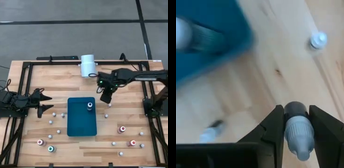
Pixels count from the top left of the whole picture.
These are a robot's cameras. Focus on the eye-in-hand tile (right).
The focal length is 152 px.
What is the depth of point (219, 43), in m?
0.187
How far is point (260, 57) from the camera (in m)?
0.213
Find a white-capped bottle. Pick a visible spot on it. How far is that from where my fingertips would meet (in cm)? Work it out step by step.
Where the fingertips would meet: at (296, 110), depth ≈ 10.9 cm
White-capped bottle: at (295, 122), depth ≈ 8.2 cm
Ahead = object depth - fingertip depth = 8.2 - 10.9 = -2.7 cm
Right of the fingertips ≈ -0.3 cm
Down from the fingertips ≈ 0.2 cm
Total distance = sqrt(ahead^2 + right^2 + down^2) = sqrt((-2.7)^2 + (-0.3)^2 + 0.2^2) = 2.7 cm
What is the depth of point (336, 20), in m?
0.201
